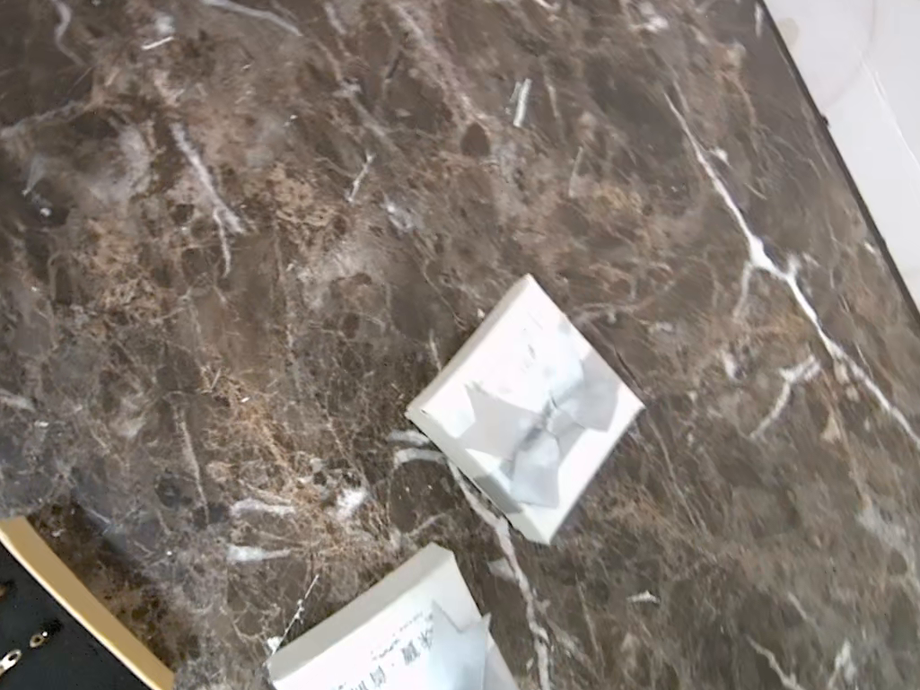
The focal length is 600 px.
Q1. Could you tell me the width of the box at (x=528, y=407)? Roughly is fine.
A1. 7 cm

